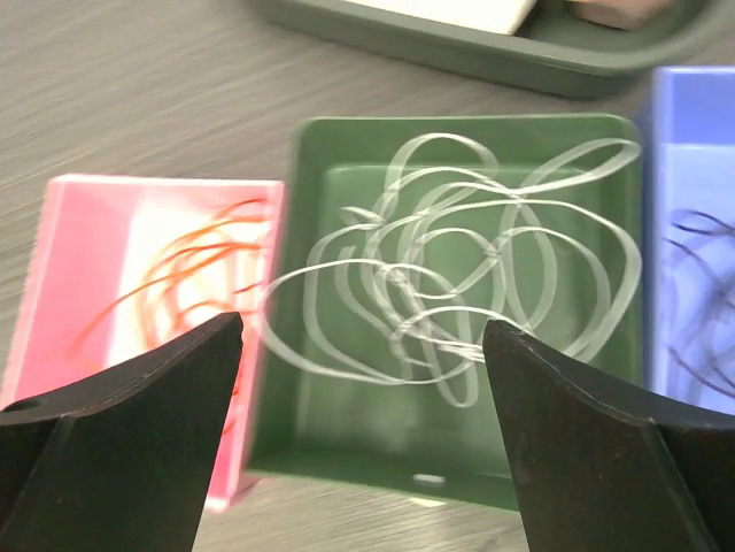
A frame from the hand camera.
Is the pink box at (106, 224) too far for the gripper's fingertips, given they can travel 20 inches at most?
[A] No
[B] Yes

[A]

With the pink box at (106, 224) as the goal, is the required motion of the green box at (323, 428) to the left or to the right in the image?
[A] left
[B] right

[A]

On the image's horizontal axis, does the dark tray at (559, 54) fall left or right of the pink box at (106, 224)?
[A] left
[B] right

[B]

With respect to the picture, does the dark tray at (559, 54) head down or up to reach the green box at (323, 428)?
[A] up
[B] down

[B]

